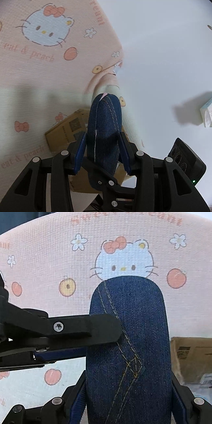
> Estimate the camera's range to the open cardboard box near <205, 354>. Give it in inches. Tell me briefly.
The open cardboard box near <205, 354> sits about 8.4 inches away.
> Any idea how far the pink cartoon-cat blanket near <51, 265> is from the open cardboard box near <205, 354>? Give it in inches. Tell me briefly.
They're about 21.0 inches apart.
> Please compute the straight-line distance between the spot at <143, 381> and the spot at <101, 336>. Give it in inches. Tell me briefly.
roughly 1.5 inches
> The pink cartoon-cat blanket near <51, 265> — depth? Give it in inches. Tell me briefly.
About 18.8 inches.
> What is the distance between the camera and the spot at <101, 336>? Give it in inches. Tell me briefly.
The depth is 3.4 inches.
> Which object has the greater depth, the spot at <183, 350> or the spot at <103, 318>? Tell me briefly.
That would be the spot at <183, 350>.
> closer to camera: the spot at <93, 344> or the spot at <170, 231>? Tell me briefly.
The spot at <93, 344>, it seems.
